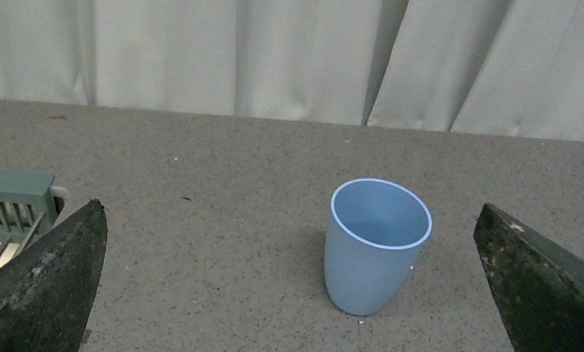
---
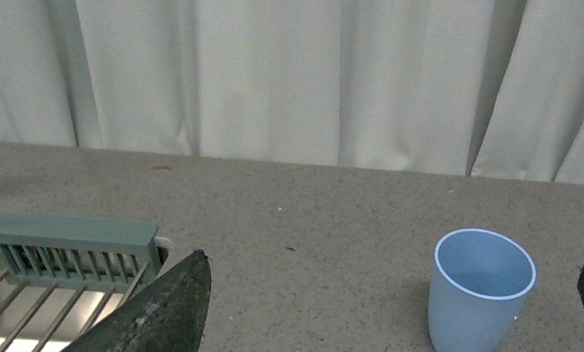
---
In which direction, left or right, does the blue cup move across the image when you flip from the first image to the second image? right
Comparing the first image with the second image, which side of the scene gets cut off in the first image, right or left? left
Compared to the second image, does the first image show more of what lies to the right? yes
